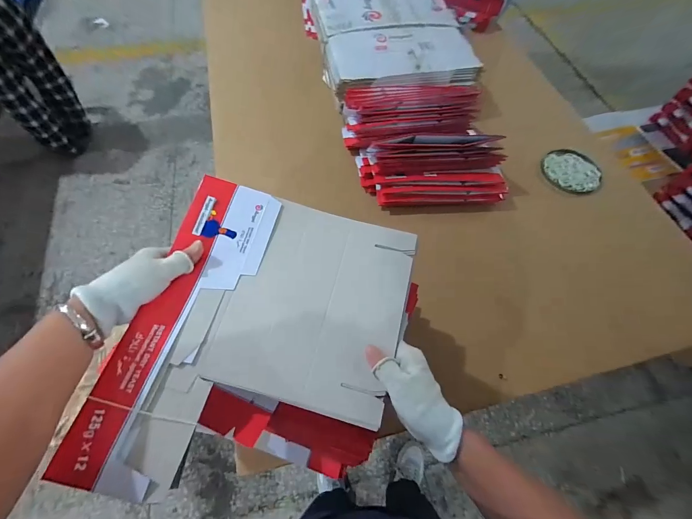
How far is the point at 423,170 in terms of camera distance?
847 mm

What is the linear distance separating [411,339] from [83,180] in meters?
2.226

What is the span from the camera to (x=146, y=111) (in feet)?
7.216

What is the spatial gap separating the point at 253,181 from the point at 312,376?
3.266 feet

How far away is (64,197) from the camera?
5.911 feet

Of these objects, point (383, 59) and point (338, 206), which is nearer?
point (383, 59)

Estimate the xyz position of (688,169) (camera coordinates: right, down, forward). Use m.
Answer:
(2.043, -0.537, 1.844)

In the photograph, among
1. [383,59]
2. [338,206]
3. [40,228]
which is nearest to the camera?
[383,59]

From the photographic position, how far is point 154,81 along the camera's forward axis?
2.170m

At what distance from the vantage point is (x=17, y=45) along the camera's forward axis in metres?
1.464

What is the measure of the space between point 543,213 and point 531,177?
0.422ft

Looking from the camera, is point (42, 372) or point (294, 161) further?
point (294, 161)

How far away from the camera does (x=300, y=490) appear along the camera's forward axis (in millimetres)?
1155

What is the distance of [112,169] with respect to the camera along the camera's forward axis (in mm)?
2031

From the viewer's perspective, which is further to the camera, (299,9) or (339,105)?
(299,9)

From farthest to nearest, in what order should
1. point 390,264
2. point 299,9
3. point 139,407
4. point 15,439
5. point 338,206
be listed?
point 299,9
point 338,206
point 390,264
point 139,407
point 15,439

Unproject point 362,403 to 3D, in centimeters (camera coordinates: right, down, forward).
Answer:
(1.8, 15.5, 33.3)

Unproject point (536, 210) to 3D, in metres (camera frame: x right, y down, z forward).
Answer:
(0.637, -0.165, 1.033)

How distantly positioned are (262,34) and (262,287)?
137.9 cm

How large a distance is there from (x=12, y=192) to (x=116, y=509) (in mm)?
1766

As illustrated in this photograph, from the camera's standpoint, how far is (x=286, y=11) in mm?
1397

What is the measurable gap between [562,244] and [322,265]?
0.902 meters

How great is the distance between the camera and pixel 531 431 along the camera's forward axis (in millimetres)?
1253
